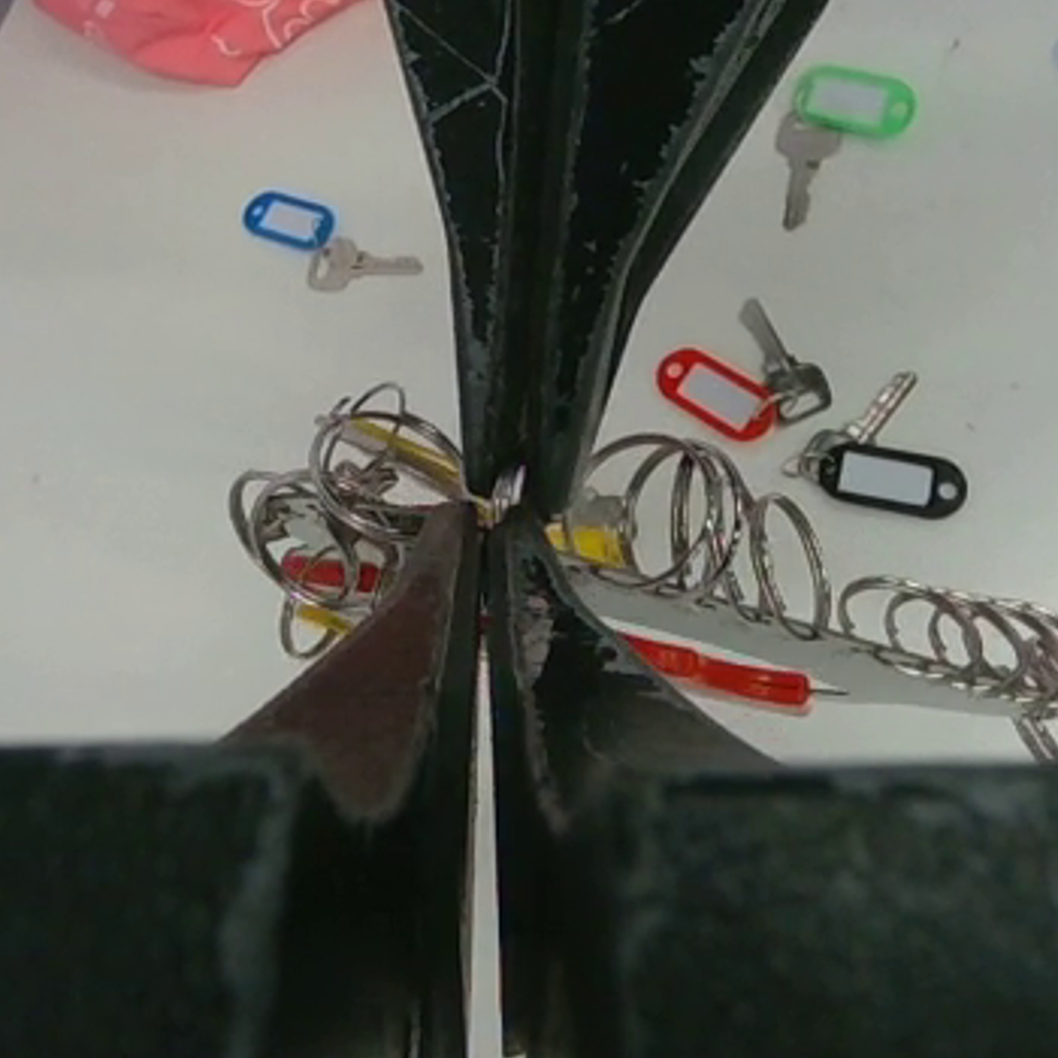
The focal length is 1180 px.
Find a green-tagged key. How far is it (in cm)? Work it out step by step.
Pixel: (869, 104)
Edge pixels: (796, 89), (914, 113)
Size in pixels = sqrt((914 - 796)**2 + (113 - 89)**2) = 120 px
Actual size ~ 4.6 cm
Distance from the camera = focal length * actual size / size in pixels = 1180 * 4.6 / 120 = 45.2 cm
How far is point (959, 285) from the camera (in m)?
0.425
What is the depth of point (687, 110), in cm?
10.5
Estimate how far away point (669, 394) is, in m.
0.441
